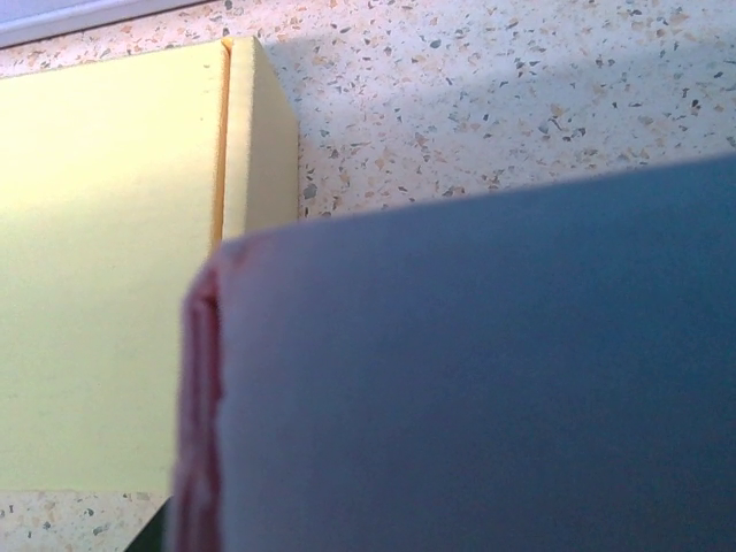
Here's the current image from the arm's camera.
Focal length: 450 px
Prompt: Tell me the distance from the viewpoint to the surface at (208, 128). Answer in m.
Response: 0.101 m.

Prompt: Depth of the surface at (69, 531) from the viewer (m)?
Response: 0.130 m.

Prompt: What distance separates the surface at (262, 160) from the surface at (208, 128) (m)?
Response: 0.014 m.

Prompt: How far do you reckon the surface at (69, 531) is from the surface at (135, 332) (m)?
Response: 0.083 m.

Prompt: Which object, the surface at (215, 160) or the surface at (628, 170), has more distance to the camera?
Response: The surface at (628, 170).

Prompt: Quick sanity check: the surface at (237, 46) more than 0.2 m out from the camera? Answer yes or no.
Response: No.

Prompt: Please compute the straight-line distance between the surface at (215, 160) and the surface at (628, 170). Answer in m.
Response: 0.107 m.

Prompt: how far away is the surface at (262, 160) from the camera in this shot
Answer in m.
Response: 0.107 m.

